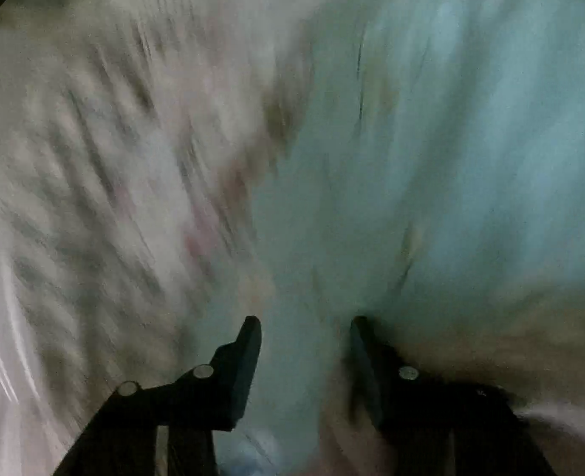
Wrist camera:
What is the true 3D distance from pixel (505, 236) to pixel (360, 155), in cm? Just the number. 10.0
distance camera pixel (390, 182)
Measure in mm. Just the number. 133
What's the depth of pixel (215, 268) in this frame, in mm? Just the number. 317
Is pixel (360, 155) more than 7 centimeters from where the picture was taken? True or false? true
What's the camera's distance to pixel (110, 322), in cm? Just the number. 35.7
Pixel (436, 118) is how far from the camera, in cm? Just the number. 10.6
